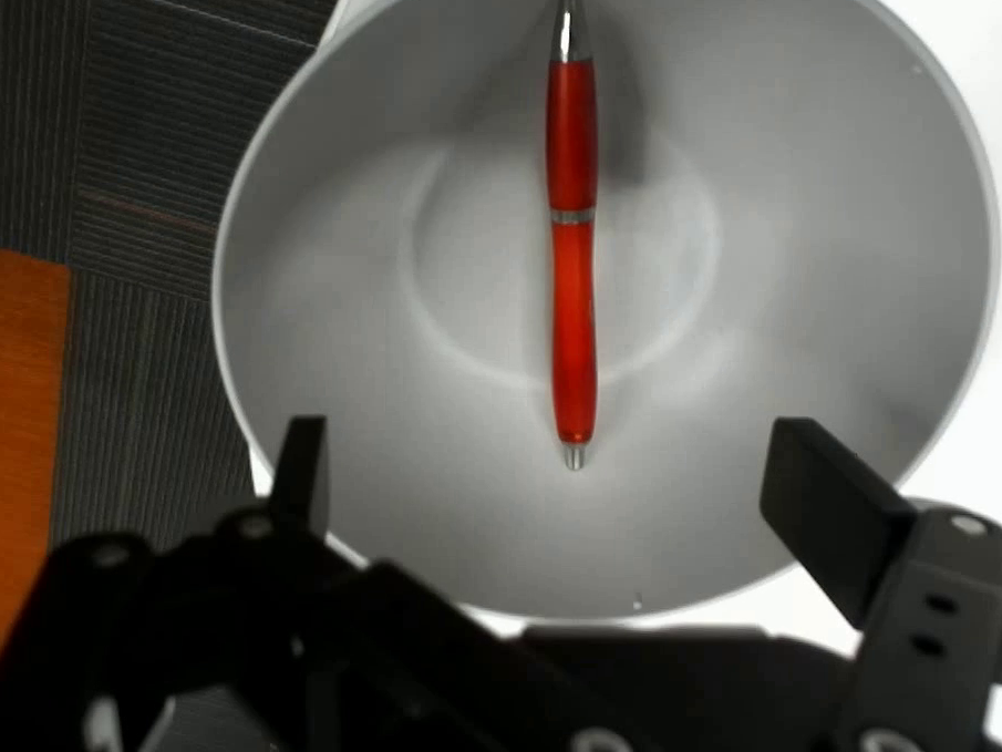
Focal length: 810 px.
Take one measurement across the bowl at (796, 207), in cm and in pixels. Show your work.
Physical span ≈ 16.9 cm
Opposite edges: (214, 287), (993, 287)
Span in the image = 993 - 214 = 779 px
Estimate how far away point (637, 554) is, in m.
0.237
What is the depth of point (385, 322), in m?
0.246
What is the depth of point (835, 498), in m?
0.134
